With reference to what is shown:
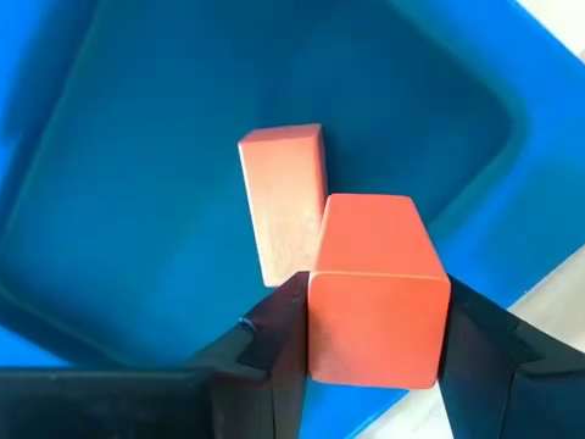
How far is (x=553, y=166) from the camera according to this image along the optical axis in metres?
0.134

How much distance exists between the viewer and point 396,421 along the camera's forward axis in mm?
231

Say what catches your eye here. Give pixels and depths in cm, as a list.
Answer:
- orange-red block [377, 293]: 8.4 cm

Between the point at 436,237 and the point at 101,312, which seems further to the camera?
the point at 101,312

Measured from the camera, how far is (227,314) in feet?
0.712

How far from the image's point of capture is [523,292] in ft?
0.372

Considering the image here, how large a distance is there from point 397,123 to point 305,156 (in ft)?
0.158

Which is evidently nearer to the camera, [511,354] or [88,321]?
[511,354]

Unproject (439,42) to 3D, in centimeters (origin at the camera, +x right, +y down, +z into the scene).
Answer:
(5.7, -6.9, 14.8)

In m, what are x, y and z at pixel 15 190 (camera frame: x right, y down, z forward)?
(-0.131, -0.014, 0.201)

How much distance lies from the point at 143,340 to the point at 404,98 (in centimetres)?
19.1

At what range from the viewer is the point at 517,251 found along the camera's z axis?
0.412 feet

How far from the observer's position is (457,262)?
0.152 meters

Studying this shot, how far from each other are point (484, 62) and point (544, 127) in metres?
0.034

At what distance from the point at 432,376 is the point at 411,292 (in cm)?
2.2

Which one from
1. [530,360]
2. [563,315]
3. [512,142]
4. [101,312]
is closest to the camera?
[530,360]

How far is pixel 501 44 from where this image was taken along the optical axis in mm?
113

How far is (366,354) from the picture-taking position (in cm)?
8.9
